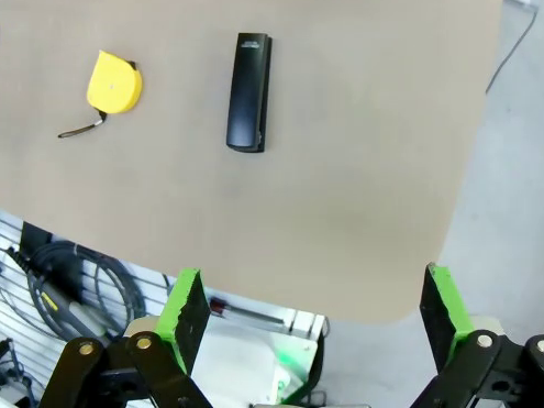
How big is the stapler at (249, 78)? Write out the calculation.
Real size ≈ 11.2 cm
Opposite edges: (244, 152), (253, 34)
Size in pixels = √((253 − 244)² + (152 − 34)²) = 118 px
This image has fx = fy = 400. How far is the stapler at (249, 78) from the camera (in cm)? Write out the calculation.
Depth = focal length × real size / size in pixels = 400 × 11.2 / 118 = 38.0 cm
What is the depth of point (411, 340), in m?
1.42
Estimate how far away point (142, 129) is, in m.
0.41
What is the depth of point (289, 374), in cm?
57.9
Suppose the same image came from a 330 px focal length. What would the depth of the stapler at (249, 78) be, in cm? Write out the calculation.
Depth = focal length × real size / size in pixels = 330 × 11.2 / 118 = 31.3 cm
